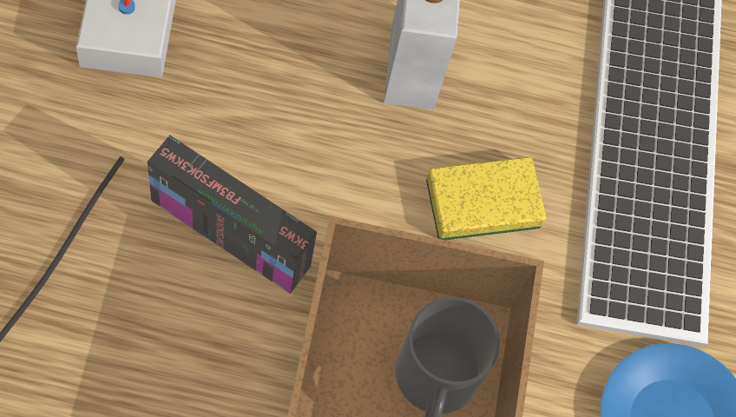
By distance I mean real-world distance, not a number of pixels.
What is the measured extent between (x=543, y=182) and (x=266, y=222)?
0.318 m

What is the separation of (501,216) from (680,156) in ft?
0.696

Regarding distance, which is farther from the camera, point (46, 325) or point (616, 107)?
point (616, 107)

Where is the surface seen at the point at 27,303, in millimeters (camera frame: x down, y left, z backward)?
(91, 325, -1285)

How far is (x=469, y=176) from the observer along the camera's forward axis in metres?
1.364

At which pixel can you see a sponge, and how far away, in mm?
(485, 198), 1356 mm

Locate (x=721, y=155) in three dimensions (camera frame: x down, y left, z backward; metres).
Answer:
(-0.056, -0.376, -1.434)

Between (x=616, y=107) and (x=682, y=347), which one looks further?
(x=616, y=107)

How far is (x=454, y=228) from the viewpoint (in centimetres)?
134.0

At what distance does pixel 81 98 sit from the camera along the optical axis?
1383mm

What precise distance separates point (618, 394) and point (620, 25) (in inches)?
16.26

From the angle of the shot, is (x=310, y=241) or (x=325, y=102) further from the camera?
(x=325, y=102)

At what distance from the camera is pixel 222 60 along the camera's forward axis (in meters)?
1.417

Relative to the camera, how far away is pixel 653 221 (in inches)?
54.18

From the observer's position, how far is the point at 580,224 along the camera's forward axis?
1.385m

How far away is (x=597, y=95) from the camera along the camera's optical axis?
1.434m

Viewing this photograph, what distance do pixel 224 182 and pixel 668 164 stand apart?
0.470 meters

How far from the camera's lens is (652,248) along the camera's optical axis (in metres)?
1.364
